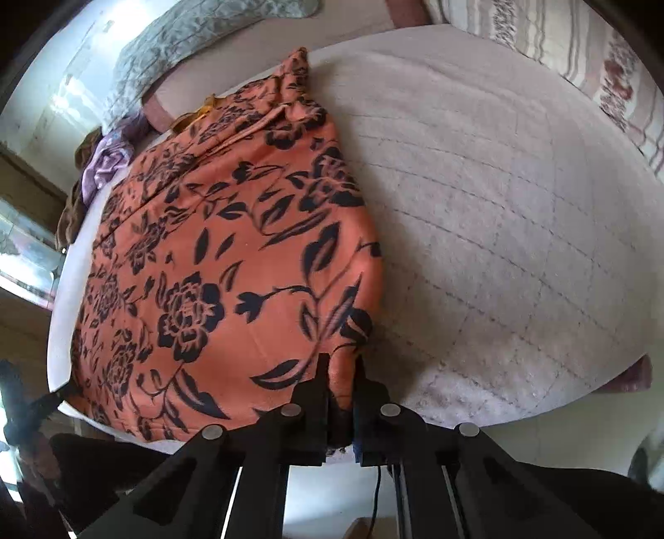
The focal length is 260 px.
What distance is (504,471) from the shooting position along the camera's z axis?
0.05 m

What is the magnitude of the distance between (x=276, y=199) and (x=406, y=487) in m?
0.18

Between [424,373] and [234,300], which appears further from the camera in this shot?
[234,300]

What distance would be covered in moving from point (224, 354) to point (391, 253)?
4.60 inches

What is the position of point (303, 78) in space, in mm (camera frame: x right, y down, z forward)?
(-40, -267, 240)

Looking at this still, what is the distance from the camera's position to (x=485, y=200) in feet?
0.42

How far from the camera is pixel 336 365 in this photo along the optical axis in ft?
0.34

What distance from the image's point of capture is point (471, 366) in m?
0.11

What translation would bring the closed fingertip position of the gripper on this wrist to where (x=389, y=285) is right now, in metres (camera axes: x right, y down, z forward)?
(0.027, -0.038, 0.003)

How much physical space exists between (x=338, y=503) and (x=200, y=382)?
0.11 meters

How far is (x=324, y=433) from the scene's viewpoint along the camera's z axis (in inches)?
2.84

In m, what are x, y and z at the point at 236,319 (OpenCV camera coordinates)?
(-0.061, 0.019, 0.150)

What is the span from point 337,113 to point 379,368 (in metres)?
0.22

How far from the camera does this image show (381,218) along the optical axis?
14.6 cm

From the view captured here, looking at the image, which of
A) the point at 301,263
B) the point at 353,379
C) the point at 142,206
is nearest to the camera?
the point at 353,379

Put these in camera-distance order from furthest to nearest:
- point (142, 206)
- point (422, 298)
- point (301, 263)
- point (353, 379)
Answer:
point (142, 206)
point (301, 263)
point (422, 298)
point (353, 379)

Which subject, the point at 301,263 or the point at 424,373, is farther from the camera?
the point at 301,263

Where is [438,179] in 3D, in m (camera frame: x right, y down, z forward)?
(0.065, -0.070, 0.142)

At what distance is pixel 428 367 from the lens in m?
0.11

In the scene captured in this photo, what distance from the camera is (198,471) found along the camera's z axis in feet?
0.16

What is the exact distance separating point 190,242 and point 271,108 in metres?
0.18

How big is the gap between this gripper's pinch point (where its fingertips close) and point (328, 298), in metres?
0.03

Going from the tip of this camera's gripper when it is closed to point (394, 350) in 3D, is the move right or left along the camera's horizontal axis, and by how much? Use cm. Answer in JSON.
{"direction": "right", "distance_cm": 2.8}

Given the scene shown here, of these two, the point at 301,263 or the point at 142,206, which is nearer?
the point at 301,263

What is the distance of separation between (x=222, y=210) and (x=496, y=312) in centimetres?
21.2

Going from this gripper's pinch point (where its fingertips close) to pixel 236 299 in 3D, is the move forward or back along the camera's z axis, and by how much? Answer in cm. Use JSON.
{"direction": "forward", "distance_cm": 2.6}

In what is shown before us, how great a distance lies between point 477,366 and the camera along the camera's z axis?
0.346ft
